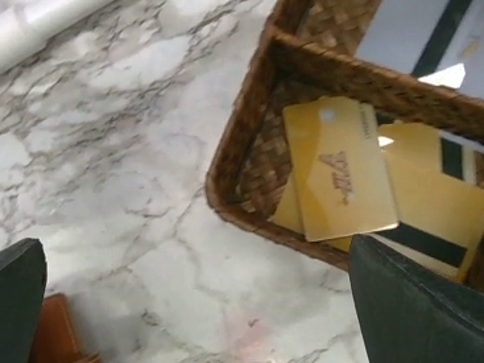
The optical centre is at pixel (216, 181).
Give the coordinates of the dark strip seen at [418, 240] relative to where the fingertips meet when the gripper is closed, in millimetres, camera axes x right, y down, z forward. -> (126, 16, 155)
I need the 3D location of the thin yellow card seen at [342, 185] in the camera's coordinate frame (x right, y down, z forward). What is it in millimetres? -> (76, 3, 313)
